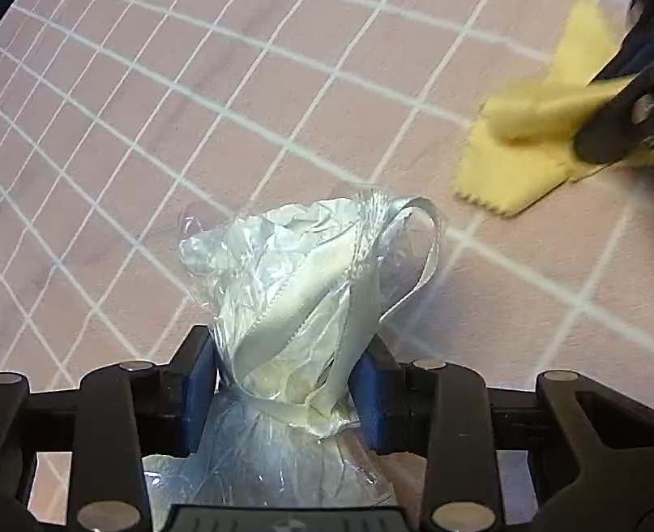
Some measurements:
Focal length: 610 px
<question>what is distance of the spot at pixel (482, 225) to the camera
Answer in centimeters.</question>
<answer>20.5 cm.</answer>
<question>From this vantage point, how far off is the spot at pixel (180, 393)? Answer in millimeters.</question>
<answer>112 mm.</answer>
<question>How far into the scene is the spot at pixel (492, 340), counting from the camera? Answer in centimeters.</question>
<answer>19.3 cm.</answer>
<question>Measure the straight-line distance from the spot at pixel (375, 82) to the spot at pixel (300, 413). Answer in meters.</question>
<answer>0.151 m.</answer>
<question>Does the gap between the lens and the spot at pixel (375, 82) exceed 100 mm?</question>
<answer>Yep.</answer>
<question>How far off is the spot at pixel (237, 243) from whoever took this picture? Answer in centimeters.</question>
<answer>15.1 cm.</answer>
